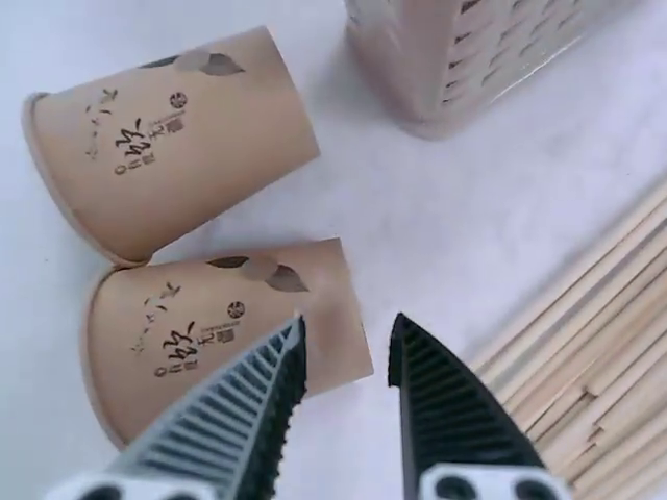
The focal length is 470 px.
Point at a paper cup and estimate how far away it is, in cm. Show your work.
Position in the image: (147, 150)
Endpoints: (51, 194), (296, 92)
Apparent size = √((296 − 51)² + (194 − 92)²) = 265 px
Actual size ≈ 8.8 cm
Depth = focal length × actual size / apparent size = 470 × 8.8 / 265 = 15.6 cm
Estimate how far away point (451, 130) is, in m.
0.199
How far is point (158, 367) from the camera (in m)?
0.156
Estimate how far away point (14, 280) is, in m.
0.237
